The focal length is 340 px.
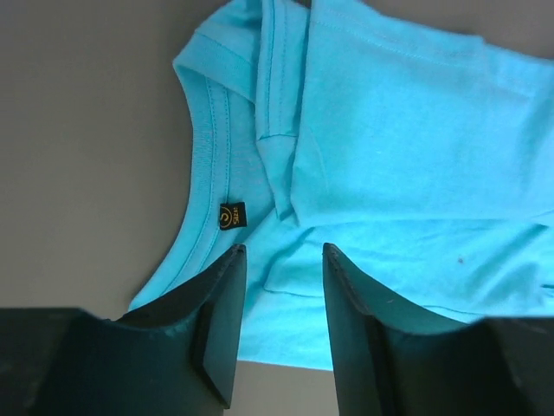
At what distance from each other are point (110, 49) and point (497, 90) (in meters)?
0.212

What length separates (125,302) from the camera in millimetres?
222

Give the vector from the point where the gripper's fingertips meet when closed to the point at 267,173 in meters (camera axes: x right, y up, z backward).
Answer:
(-0.009, 0.039, -0.047)

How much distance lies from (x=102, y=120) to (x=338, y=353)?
16.7 cm

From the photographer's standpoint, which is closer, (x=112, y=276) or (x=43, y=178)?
(x=43, y=178)

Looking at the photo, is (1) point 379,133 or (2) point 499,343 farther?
(1) point 379,133

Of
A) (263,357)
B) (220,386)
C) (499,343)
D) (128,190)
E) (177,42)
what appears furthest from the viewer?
(263,357)

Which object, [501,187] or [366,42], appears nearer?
[366,42]

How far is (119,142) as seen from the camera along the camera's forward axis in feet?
0.614

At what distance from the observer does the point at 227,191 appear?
19.8 centimetres

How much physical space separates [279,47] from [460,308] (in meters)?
0.212

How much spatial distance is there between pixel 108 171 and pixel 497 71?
227 millimetres

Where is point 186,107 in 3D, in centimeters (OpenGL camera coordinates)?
(-5.2, 5.5, -18.4)

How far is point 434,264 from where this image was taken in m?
0.227

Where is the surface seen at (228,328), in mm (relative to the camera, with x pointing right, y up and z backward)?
(-16, -36, -102)

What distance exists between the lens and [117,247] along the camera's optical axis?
208 mm

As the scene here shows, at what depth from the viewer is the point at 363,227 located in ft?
0.698

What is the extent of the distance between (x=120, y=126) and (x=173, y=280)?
99 millimetres

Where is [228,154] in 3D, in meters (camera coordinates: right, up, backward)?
(-0.030, 0.030, -0.191)

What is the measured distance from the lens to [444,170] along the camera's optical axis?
0.202 meters

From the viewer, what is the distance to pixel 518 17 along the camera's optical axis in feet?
0.594

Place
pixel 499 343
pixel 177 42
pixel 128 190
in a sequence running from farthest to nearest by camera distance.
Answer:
pixel 128 190 → pixel 177 42 → pixel 499 343

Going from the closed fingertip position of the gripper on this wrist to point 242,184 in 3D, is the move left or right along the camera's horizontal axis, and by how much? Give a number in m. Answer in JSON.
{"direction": "left", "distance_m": 0.024}

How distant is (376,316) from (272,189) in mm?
134

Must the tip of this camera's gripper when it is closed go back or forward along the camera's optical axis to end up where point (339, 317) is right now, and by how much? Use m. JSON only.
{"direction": "back", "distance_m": 0.050}

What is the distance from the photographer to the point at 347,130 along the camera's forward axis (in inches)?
7.31

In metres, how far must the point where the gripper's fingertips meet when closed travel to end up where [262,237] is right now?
0.060
